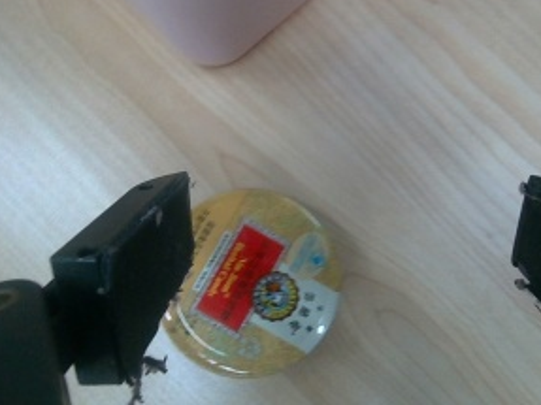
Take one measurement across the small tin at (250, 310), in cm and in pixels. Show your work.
Actual span ≈ 6.7 cm
Endpoints: (233, 375), (282, 197)
Span in the image = √((282 − 233)² + (375 − 197)²) = 185 px
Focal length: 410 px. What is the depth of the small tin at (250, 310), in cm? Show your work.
Depth = focal length × actual span ÷ span in the image = 410 × 6.7 ÷ 185 = 14.8 cm
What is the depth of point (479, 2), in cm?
20.6
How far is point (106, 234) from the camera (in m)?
0.07
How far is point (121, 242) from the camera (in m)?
0.07
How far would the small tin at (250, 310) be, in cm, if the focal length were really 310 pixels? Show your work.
Depth = focal length × actual span ÷ span in the image = 310 × 6.7 ÷ 185 = 11.2 cm
